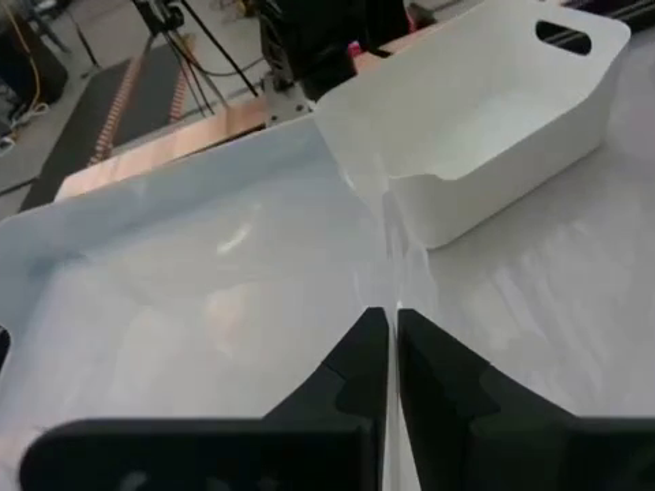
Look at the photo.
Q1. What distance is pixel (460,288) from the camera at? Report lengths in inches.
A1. approx. 11.6 in

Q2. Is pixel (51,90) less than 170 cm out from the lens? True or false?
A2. false

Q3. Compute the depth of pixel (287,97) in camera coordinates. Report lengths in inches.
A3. approx. 20.0 in

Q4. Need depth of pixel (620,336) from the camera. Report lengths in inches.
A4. approx. 9.4 in

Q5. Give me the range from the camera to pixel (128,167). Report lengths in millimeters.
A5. approx. 572 mm

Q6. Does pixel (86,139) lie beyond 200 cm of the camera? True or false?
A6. true

